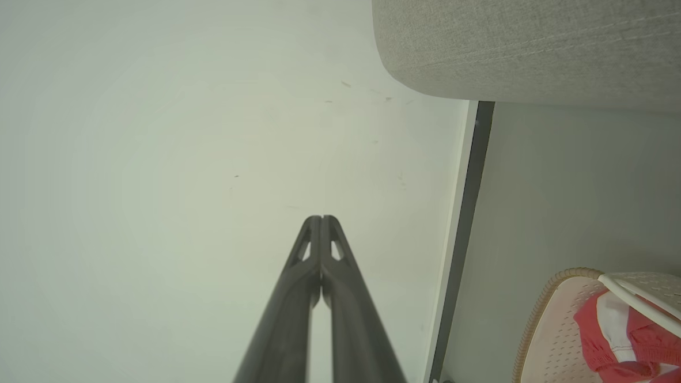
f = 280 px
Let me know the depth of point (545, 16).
0.16 metres.
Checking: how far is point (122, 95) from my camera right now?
0.54 metres.
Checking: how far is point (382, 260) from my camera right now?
0.75 metres.
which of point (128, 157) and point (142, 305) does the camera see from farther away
Point (142, 305).
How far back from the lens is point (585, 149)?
0.46 metres.
